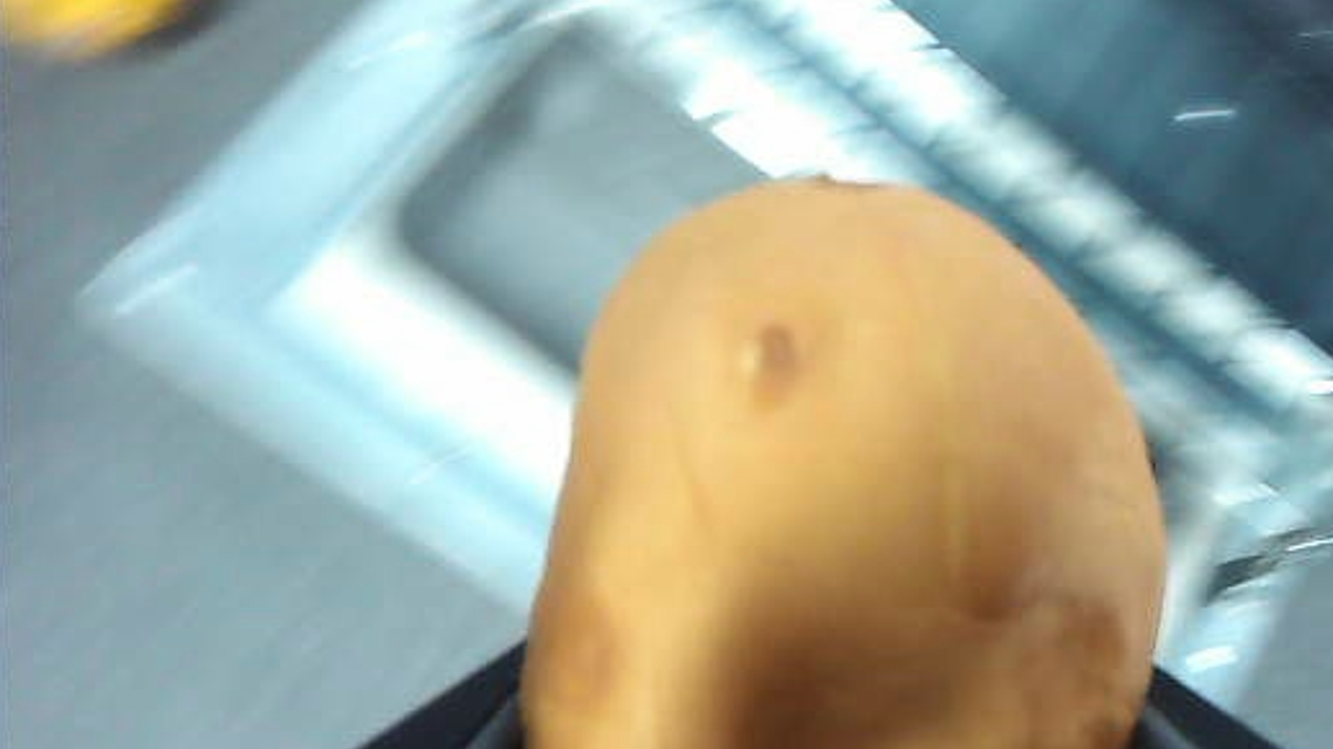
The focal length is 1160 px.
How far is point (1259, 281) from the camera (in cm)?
34.9
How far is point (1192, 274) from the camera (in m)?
0.318
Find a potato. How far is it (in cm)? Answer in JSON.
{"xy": [842, 660], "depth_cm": 8.7}
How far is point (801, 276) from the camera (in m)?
0.091
